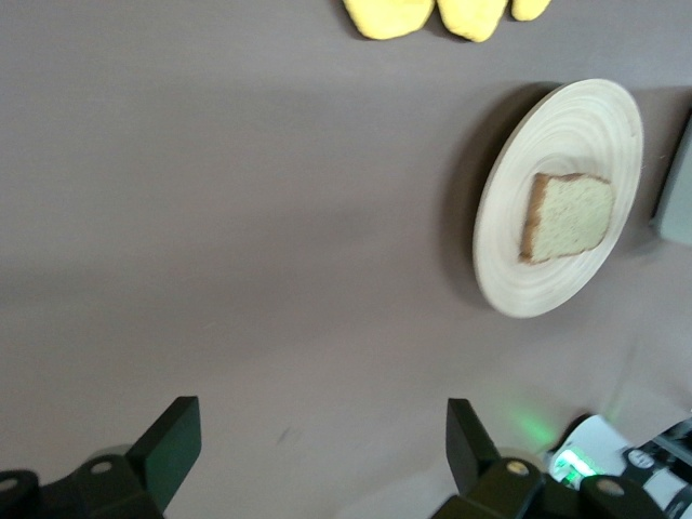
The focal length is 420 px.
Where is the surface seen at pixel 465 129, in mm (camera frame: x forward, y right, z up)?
(448, 124, 145)

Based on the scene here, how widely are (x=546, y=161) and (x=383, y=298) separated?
0.858ft

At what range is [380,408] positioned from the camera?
0.542 metres

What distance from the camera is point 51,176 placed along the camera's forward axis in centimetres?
28.4

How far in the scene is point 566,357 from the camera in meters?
0.743

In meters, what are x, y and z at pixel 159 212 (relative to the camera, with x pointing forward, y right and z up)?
(0.327, -0.149, 0.041)

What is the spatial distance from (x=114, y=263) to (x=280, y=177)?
15.0 cm

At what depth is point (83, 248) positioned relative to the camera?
0.309 meters

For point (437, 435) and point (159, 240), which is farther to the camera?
point (437, 435)

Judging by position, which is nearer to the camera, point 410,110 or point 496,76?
point 410,110

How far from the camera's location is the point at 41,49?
260 millimetres

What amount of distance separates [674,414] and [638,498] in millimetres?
1443

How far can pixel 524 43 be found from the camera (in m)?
0.447

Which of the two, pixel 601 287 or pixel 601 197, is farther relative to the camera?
pixel 601 287

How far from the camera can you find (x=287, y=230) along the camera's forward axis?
0.387 metres

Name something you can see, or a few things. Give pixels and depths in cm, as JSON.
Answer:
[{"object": "toast", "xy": [568, 216], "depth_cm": 53.8}, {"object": "plate", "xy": [572, 130], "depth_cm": 49.9}]

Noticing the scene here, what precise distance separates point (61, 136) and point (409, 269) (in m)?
0.343

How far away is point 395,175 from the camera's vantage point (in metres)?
0.425
